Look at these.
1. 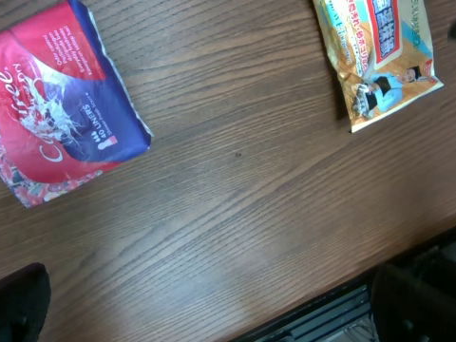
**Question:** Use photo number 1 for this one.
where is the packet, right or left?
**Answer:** Right.

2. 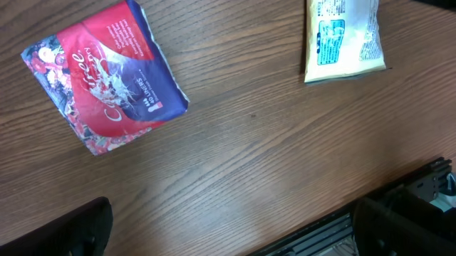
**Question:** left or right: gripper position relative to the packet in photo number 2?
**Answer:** Right.

